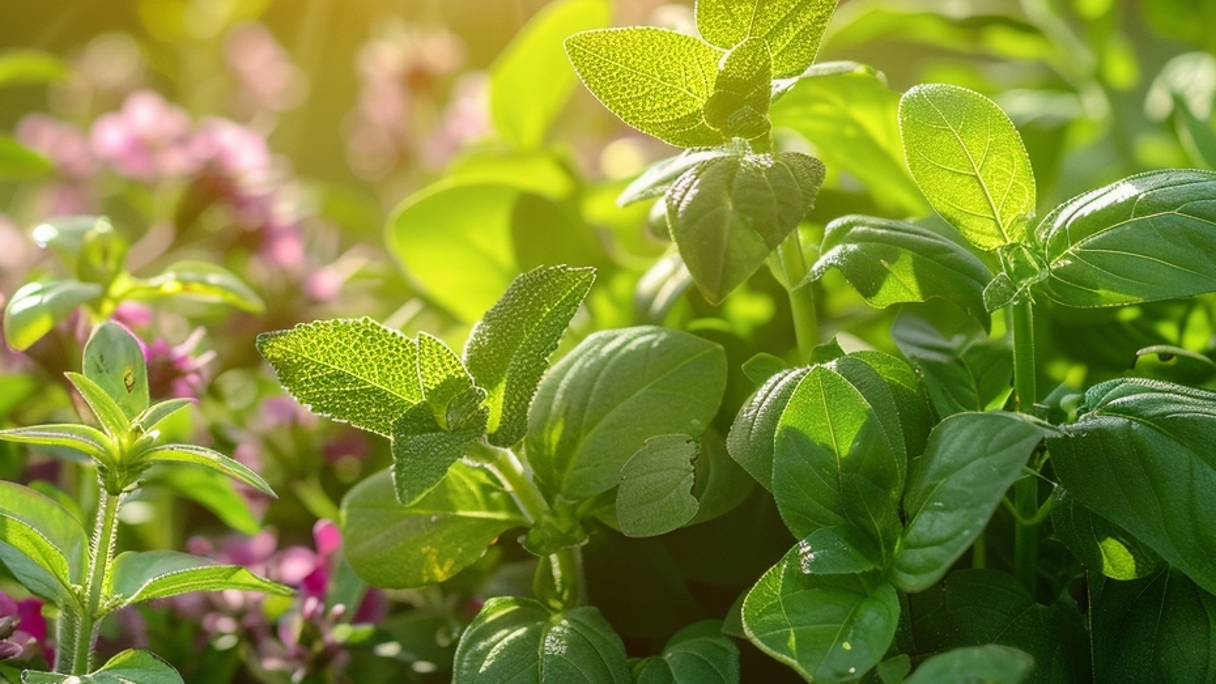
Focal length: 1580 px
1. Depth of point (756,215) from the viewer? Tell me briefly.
The distance between the lens and point (756,215) is 240 mm.
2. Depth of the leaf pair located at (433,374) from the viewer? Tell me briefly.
The distance between the lens and the leaf pair located at (433,374) is 266 mm.
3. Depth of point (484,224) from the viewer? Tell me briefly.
The distance between the lens and point (484,224) is 364 mm.
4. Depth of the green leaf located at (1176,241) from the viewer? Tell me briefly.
The distance between the lens and the green leaf located at (1176,241) is 251 mm.
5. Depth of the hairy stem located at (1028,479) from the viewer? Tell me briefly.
The distance between the lens and the hairy stem located at (1028,479) is 265 mm.
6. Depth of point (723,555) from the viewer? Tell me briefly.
The distance between the lens and point (723,555) is 298 mm.
